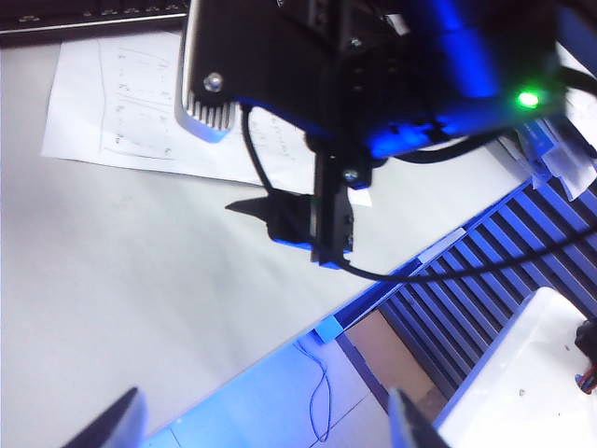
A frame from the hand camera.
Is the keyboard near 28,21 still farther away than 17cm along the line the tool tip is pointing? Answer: yes
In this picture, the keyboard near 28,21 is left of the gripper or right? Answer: left
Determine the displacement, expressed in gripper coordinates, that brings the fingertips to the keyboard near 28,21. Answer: 21.9cm left, 5.8cm up, 31.3cm forward
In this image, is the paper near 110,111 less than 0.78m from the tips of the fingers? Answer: yes
